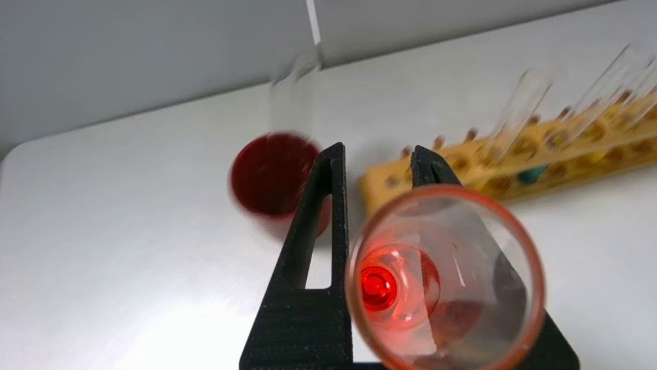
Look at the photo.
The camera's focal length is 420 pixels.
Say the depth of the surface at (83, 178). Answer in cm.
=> About 48.7 cm
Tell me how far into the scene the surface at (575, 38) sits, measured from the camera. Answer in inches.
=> About 19.0 in
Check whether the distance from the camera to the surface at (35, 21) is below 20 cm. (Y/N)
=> N
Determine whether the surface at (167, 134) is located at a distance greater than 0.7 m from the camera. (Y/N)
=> N
